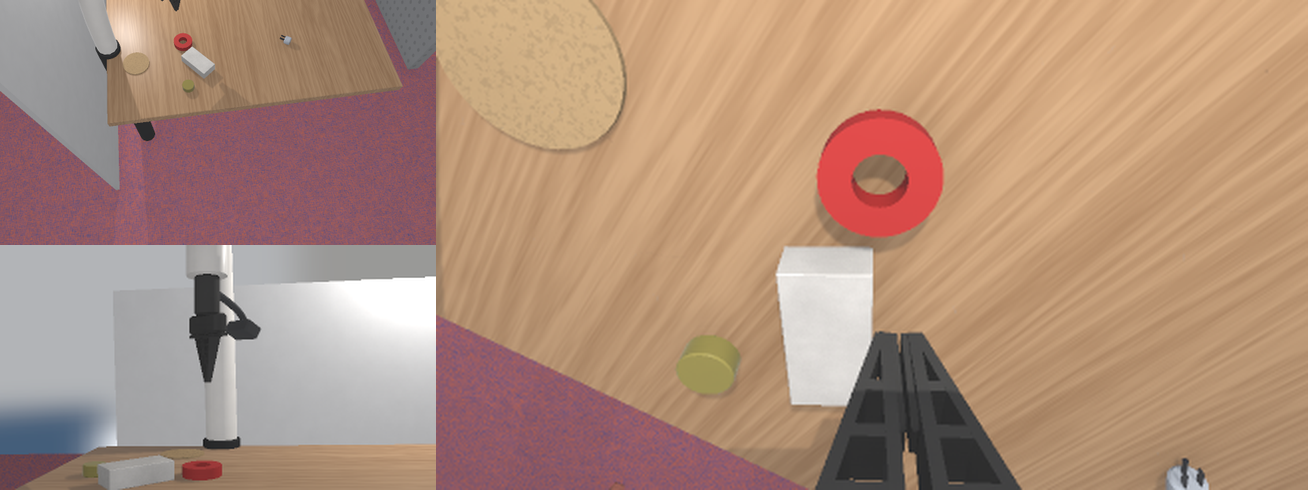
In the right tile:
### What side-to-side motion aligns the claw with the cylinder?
120 mm left.

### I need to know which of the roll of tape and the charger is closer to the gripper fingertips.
The roll of tape.

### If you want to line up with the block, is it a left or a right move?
Left.

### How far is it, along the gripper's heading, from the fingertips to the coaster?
163 mm.

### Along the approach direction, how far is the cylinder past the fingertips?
147 mm.

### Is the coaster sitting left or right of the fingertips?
Left.

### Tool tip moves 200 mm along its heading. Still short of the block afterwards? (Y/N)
N.

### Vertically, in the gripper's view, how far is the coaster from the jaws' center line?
53 mm up.

